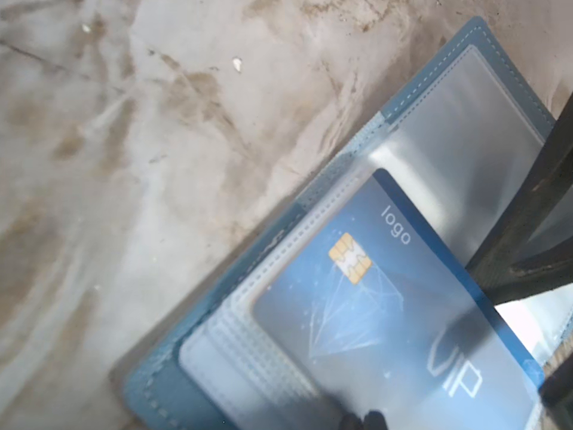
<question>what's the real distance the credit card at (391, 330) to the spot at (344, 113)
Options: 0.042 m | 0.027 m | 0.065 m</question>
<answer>0.065 m</answer>
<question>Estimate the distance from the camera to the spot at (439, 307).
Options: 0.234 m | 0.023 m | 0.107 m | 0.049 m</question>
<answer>0.107 m</answer>
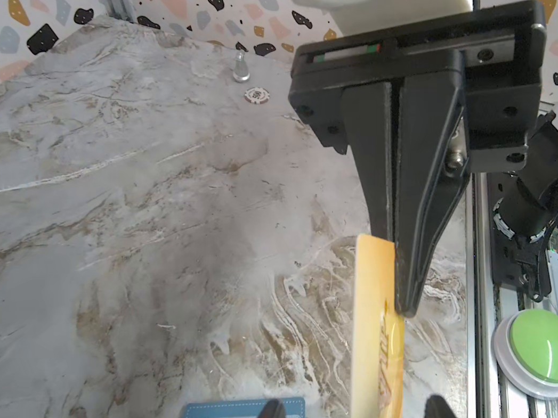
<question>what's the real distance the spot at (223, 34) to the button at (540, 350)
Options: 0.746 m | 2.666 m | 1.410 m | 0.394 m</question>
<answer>0.746 m</answer>
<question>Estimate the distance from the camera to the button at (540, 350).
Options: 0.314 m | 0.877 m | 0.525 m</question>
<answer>0.314 m</answer>
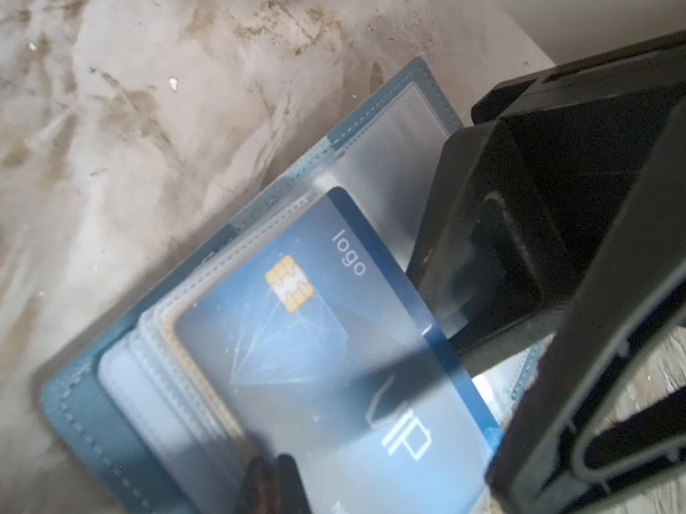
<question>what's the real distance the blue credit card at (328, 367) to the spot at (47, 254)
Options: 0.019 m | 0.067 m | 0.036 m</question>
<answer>0.067 m</answer>
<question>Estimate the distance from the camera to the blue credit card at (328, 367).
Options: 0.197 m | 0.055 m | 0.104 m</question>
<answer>0.104 m</answer>
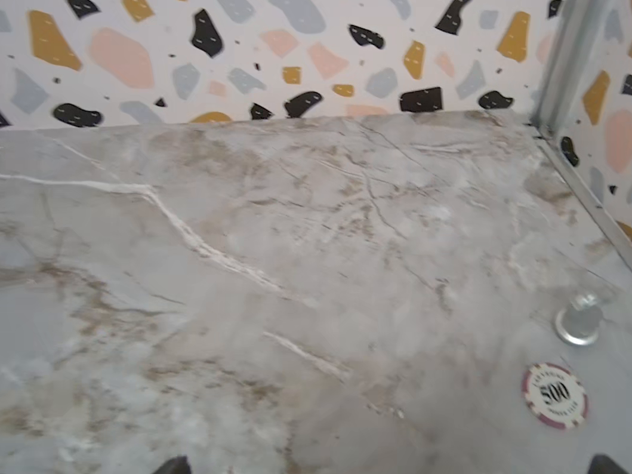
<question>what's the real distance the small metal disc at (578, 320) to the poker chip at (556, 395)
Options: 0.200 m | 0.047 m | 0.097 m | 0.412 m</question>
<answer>0.047 m</answer>
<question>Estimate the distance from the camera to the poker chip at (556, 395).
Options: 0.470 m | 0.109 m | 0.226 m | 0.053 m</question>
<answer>0.226 m</answer>
